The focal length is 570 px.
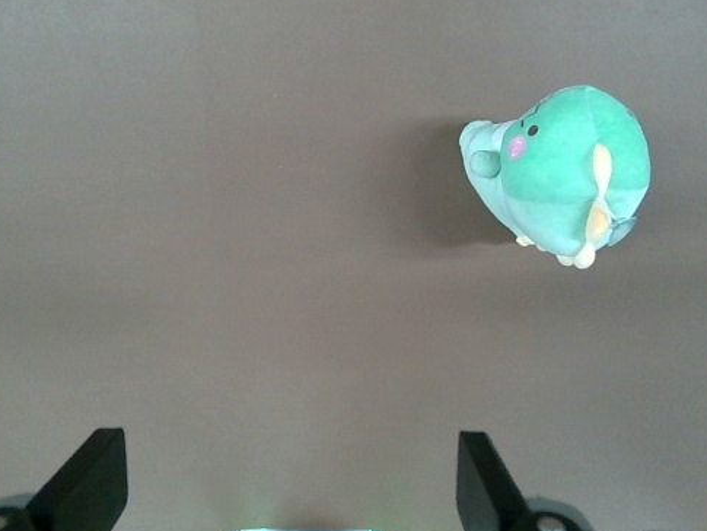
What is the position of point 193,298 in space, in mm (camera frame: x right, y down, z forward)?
(-174, 35, 609)

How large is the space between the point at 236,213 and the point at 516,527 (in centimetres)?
50.3

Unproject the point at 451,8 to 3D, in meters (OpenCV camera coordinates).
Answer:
(0.091, -0.241, 0.519)

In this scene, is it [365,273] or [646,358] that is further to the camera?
[646,358]

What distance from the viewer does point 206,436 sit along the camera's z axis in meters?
0.667

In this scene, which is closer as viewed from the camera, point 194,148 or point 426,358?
point 194,148

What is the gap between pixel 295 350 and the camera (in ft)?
2.075

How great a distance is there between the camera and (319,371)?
64.1cm

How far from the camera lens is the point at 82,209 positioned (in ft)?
1.879

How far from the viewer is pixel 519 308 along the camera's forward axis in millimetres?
621

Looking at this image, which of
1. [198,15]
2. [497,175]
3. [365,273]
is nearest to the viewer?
[497,175]

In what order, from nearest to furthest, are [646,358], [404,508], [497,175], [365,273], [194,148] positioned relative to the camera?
[497,175], [194,148], [365,273], [646,358], [404,508]

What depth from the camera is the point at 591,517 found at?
71.8 cm

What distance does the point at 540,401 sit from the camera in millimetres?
660

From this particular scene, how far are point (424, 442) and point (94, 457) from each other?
58.6cm

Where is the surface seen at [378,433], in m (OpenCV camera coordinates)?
(0.028, 0.197, 0.670)

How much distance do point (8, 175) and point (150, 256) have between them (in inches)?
6.48

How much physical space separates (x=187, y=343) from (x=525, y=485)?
0.438 metres

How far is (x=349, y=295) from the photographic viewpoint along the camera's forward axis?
612mm

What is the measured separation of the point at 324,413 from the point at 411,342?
13.4cm

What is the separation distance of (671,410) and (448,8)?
0.517 meters

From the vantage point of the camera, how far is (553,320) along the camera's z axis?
627 millimetres

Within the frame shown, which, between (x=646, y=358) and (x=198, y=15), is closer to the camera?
(x=198, y=15)
